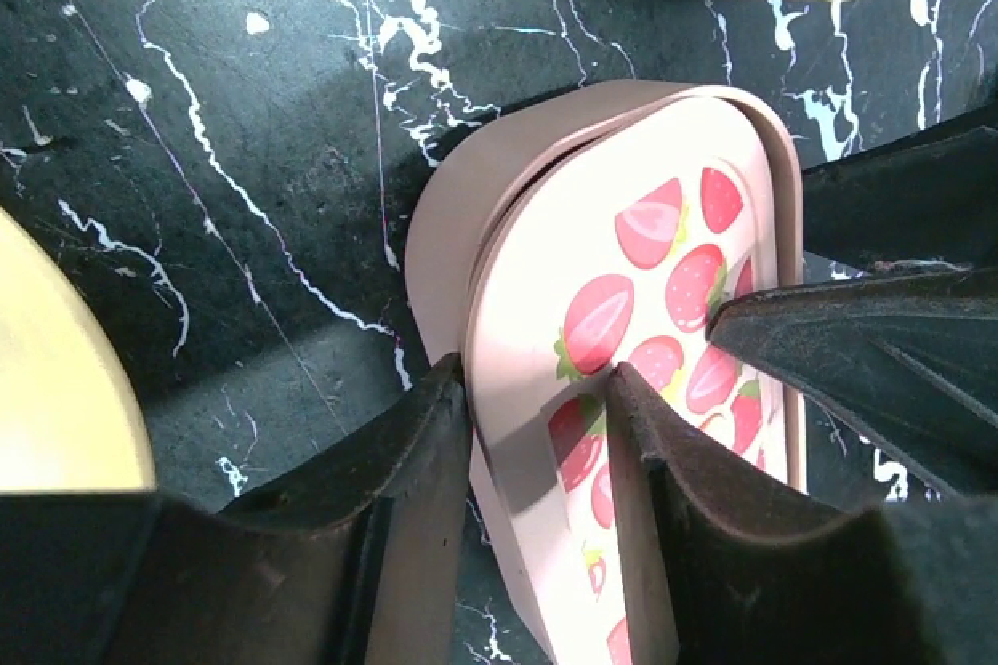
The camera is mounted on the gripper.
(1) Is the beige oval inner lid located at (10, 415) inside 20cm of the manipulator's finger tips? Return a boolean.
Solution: true
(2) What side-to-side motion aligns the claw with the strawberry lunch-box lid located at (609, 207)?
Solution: right by 1.5cm
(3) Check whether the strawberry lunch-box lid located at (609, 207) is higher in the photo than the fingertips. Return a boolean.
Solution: true
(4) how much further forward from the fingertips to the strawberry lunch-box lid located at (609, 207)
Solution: 1.9cm
